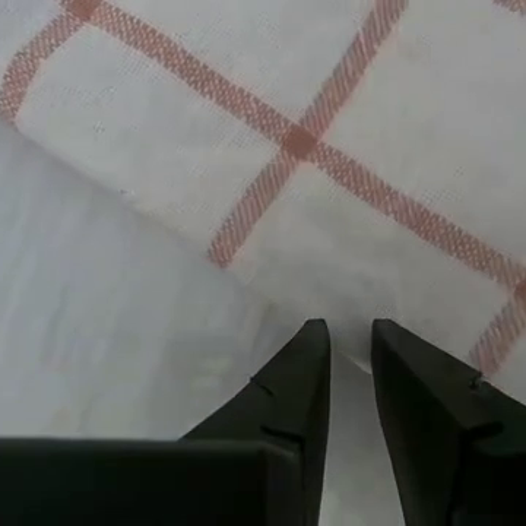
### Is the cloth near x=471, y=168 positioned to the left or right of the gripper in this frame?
right

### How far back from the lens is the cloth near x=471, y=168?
11.2 cm

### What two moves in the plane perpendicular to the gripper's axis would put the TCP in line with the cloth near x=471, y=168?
2.9 cm right; 3.9 cm up

